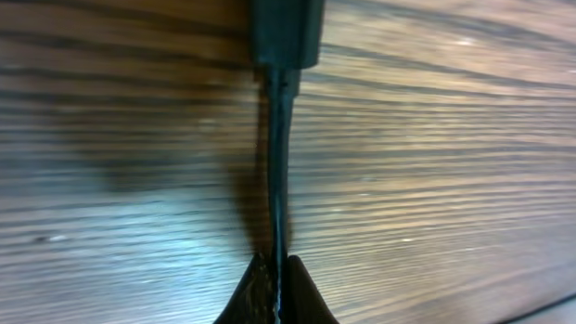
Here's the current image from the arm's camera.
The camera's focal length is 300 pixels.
- What's the camera depth reading for the point at (379,155)? Measure in inches. A rough figure will do. Use a full sentence.
- The point at (379,155) appears at a camera distance of 3 inches.
- What depth does the camera see the point at (268,229) at? Measure in inches. A rough figure will do. Use a full sentence.
- From the viewpoint of this photo, the point at (268,229) is 4 inches away.
- From the camera's point of view, is the point at (492,195) or the point at (526,75) farther away? Use a full sentence.
- Between the point at (526,75) and the point at (492,195), the object deeper in the scene is the point at (492,195).
